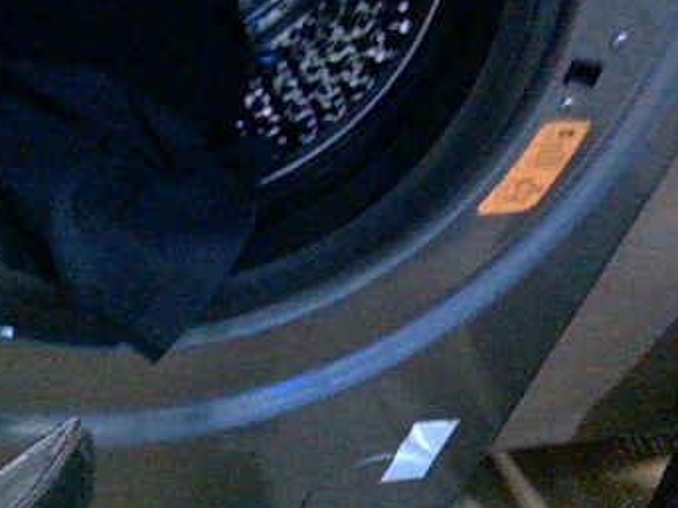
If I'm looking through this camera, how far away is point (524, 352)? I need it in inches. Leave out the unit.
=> 22.1
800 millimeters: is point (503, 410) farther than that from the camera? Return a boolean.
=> false
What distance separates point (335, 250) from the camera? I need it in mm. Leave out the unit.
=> 468
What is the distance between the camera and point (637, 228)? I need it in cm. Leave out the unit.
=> 50.9
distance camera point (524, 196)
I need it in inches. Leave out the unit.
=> 17.9
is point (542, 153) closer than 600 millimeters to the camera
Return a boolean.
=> true
